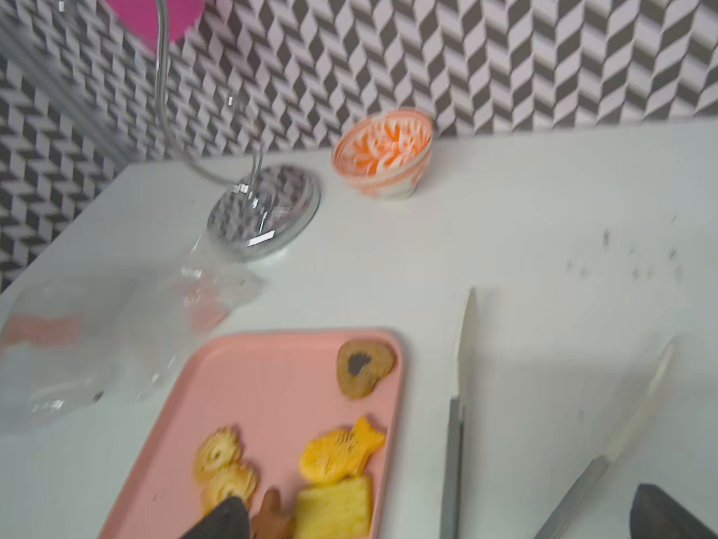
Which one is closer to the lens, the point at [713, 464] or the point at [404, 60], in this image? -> the point at [713, 464]
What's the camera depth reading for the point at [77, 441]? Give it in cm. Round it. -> approx. 38 centimetres
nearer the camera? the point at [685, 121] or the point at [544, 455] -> the point at [544, 455]
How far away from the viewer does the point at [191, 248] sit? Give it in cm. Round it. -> approx. 53 centimetres
